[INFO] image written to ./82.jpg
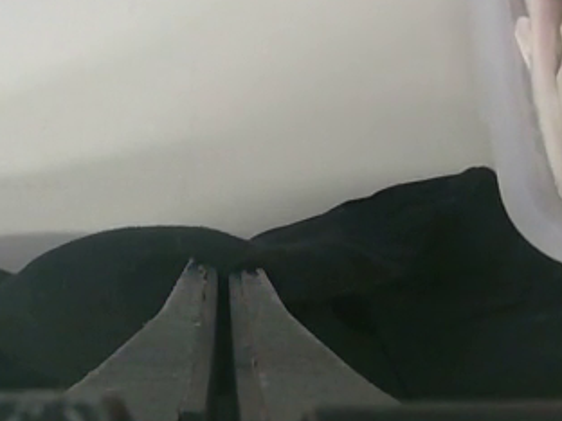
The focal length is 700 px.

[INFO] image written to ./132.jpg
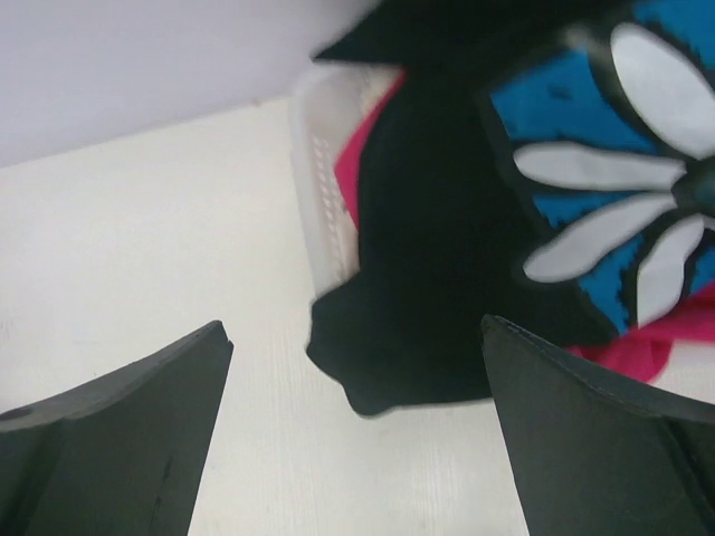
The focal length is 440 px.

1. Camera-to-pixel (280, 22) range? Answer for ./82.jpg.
approximately 46.1 cm
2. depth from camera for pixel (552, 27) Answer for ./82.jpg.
approximately 29.7 cm
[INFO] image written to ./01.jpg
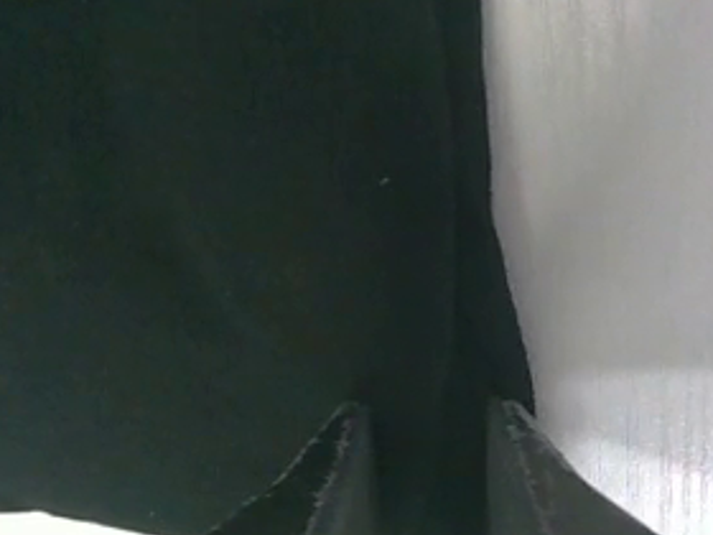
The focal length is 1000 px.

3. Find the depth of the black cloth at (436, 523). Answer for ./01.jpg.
approximately 16.0 cm
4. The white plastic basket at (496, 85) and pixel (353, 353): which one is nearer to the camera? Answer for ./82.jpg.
the white plastic basket at (496, 85)
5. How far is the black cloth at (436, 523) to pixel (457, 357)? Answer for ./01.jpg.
approximately 3.1 cm
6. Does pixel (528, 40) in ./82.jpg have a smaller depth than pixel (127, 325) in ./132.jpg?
yep
